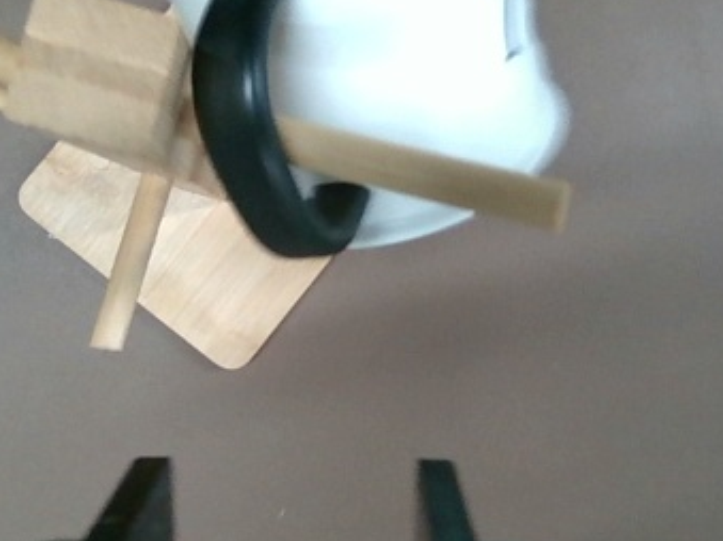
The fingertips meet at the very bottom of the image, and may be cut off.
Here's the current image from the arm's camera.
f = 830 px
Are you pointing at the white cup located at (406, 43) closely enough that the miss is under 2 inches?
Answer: no
